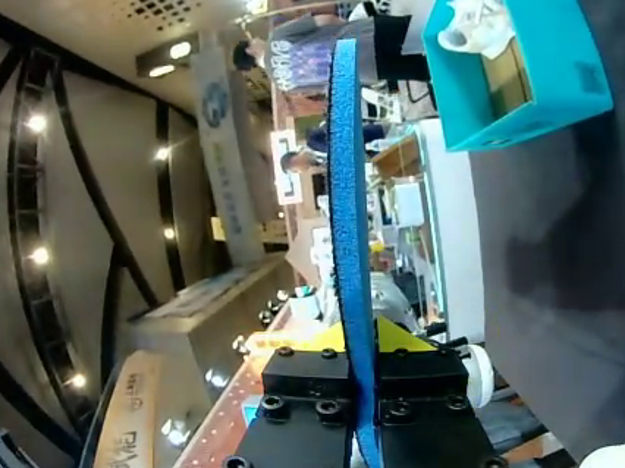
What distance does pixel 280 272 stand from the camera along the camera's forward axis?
7.33m

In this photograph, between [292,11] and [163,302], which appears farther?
[163,302]

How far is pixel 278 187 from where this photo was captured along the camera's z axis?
685.4 cm

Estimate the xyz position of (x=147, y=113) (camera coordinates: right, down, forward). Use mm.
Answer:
(-3772, -2496, 5780)

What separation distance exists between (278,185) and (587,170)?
6714mm

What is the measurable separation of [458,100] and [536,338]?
56.5 centimetres

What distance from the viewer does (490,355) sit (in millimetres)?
811

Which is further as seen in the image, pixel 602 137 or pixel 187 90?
pixel 187 90

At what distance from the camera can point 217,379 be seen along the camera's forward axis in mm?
4660

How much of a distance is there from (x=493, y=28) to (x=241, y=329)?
610.6cm

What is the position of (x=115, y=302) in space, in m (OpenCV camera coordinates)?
(-3.743, 1.345, 4.843)

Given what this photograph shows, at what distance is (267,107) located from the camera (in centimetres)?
694.3

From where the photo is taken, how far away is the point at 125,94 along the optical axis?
5247 millimetres

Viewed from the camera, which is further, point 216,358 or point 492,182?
point 216,358

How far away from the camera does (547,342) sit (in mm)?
471

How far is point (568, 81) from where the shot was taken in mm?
226

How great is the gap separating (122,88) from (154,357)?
17.308ft
